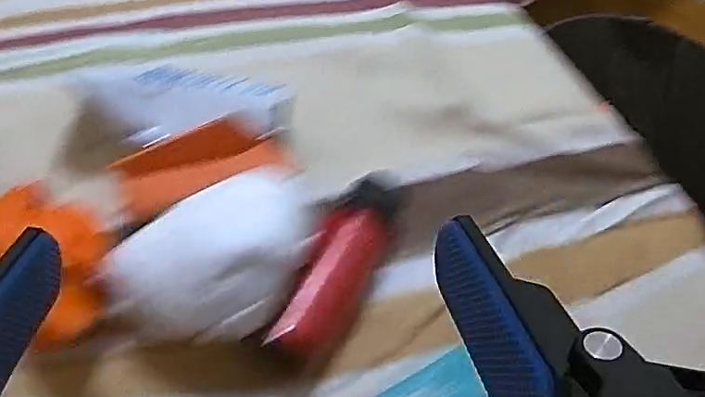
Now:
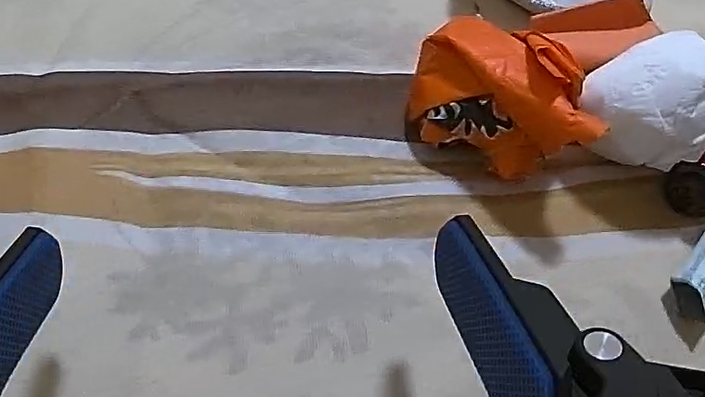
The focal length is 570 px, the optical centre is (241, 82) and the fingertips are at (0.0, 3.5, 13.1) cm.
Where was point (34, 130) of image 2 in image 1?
out of view
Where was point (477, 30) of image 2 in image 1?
[14, 204]
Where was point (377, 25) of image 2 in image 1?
out of view
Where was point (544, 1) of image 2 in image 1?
[137, 138]
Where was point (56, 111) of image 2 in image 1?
out of view
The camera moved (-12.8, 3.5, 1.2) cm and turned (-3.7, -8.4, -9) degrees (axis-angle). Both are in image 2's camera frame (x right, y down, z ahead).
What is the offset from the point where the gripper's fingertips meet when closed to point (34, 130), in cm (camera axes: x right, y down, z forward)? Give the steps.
In image 1: out of view, so can't triangulate
Depth by eye ≈ 18.1 cm
Right of the camera ≈ -6.9 cm
Down from the camera ≈ 1.6 cm
Offset = (right, down, depth) - fingertips = (-6.9, 1.6, 18.1) - (0.0, 3.5, 13.1) = (-6.9, -1.9, 5.0) cm
Would closing now pinch that exact spot? no
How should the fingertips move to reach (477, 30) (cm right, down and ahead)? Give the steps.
In image 1: (14, 204)
Lens distortion: too large to triangulate
Depth by eye ≈ 16.6 cm
Right of the camera ≈ 7.3 cm
Down from the camera ≈ -1.6 cm
Offset = (right, down, depth) - fingertips = (7.3, -1.6, 16.6) - (0.0, 3.5, 13.1) = (7.3, -5.1, 3.5) cm
Would closing now pinch that exact spot? no
